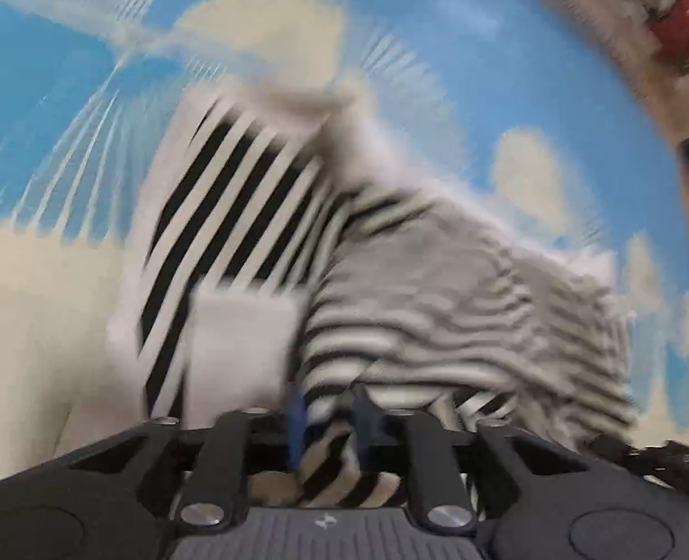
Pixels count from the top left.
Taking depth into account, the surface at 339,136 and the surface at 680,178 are 1.204 meters apart.
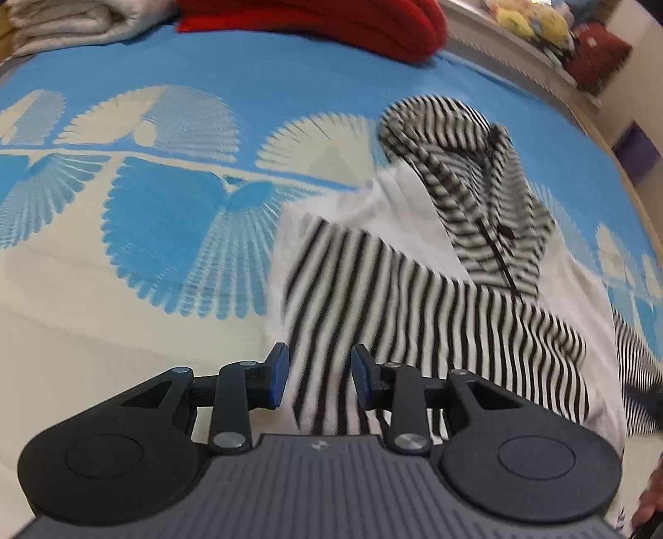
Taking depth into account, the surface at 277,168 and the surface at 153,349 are 0.213 meters apart.
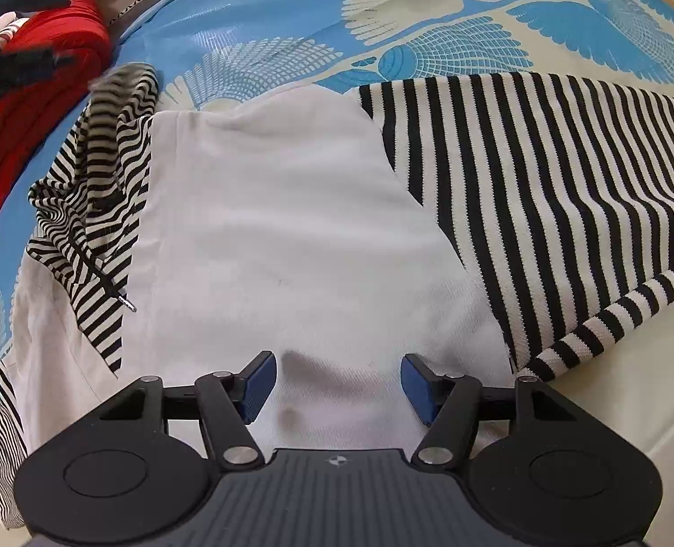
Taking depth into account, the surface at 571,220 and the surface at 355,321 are 0.131 meters apart.
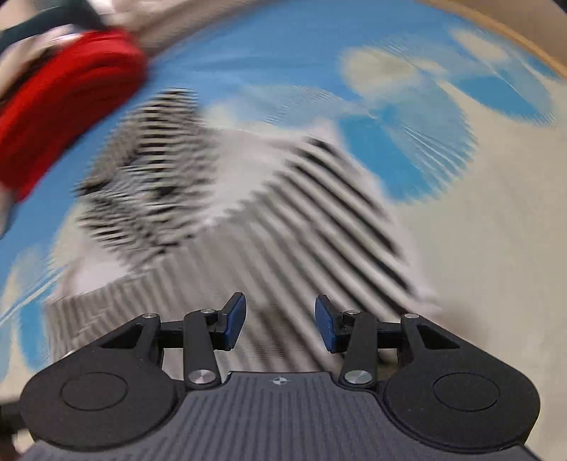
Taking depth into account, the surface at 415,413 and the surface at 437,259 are 0.177 meters apart.
